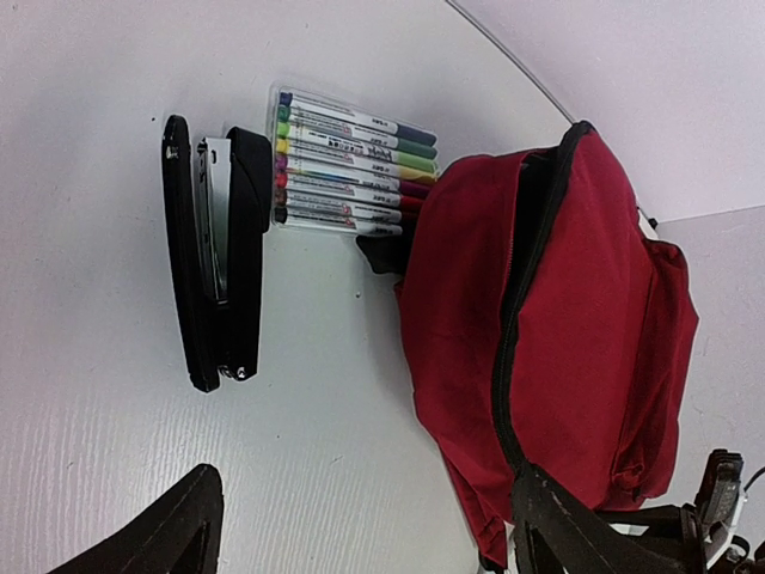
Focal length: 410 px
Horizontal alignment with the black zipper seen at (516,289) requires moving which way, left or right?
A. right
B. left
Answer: A.
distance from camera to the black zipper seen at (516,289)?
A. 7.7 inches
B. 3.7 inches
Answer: A.
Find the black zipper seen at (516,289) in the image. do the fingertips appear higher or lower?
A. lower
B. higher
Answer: A.
